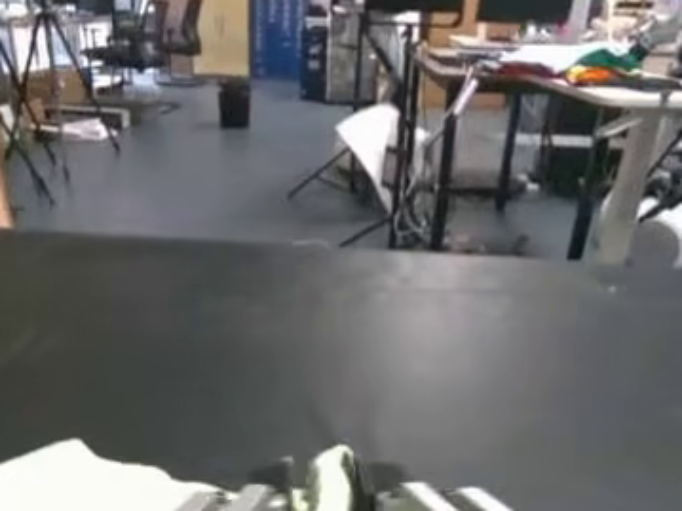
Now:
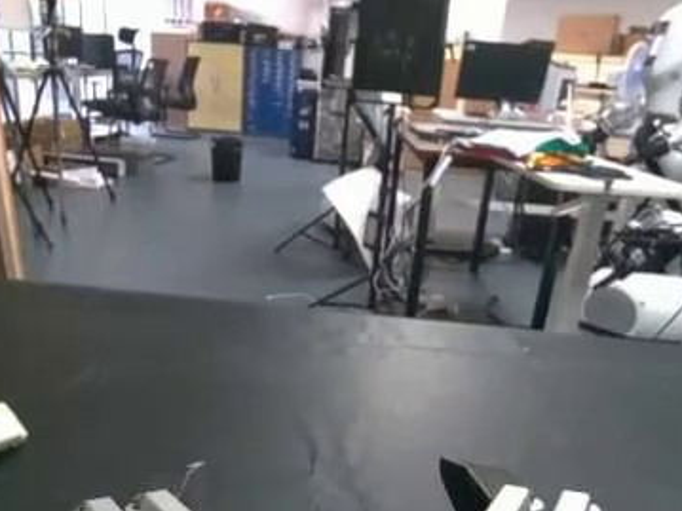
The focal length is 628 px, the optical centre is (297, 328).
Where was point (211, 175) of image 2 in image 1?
[219, 122]
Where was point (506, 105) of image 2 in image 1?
[532, 27]
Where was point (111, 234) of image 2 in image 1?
[116, 187]
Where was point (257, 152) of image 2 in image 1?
[266, 96]
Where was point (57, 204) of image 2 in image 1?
[60, 158]
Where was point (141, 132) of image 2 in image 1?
[145, 80]
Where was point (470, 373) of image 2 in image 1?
[542, 322]
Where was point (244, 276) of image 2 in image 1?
[256, 225]
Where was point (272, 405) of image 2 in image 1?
[272, 378]
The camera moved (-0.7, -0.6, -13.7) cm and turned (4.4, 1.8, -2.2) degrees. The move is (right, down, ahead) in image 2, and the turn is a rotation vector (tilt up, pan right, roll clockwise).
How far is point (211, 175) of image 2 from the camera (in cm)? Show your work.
Same point in image 1: (219, 122)
Lens distortion: small
Without the rotation = (219, 122) rotated by (-4.4, -1.8, 2.2) degrees = (208, 170)
Disparity in y = 170 - 175 = -5 px, too small to triangulate
Depth ≈ 532.1 cm
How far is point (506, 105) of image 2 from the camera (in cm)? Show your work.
Same point in image 1: (532, 27)
Lens distortion: small
Without the rotation = (532, 27) rotated by (-4.4, -1.8, 2.2) degrees = (513, 96)
Disparity in y = 96 - 105 = -9 px, too small to triangulate
Depth ≈ 375.3 cm
